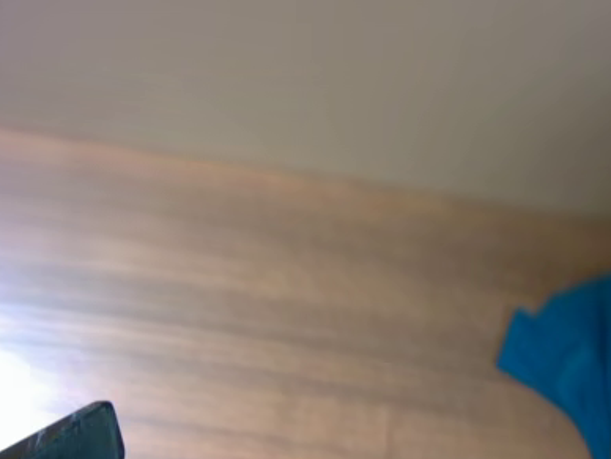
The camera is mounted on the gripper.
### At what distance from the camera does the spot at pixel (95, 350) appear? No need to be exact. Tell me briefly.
Around 54 cm.

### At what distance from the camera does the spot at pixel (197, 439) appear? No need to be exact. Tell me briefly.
Around 49 cm.

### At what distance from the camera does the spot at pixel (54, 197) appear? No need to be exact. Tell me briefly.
Around 64 cm.

